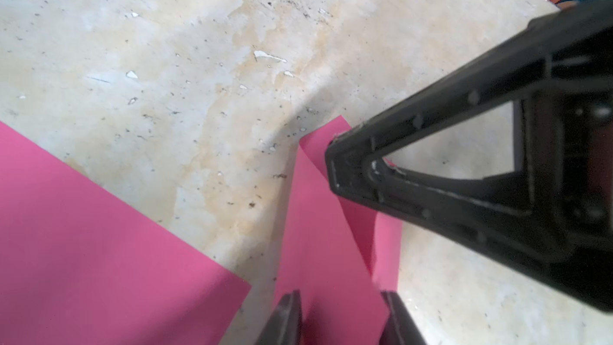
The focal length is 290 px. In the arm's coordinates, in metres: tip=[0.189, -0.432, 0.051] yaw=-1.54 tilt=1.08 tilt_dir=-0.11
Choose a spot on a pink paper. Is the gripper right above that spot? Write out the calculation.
Pink paper: at (86, 307)
Going straight down, the gripper lands at: (343, 306)
Error right in the image ~ -0.089 m
Error up in the image ~ 0.001 m
Image right, in the arm's axes = (cos(yaw), sin(yaw)) = (cos(-1.54), sin(-1.54)) = (0.031, -1.000)
Image up, in the arm's axes = (-sin(yaw), cos(yaw)) = (1.000, 0.031)
Move = error right * image right + error up * image up = -0.089 * (0.031, -1.000) + 0.001 * (1.000, 0.031) = (-0.002, 0.089) m
Target = tip + move = (0.189, -0.432) + (-0.002, 0.089) = (0.187, -0.343) m
Distance to move = sqrt((-0.002)**2 + 0.089**2) = 0.089 m
Lined up (within 0.02 m)? 0.089 >= 0.02, so no
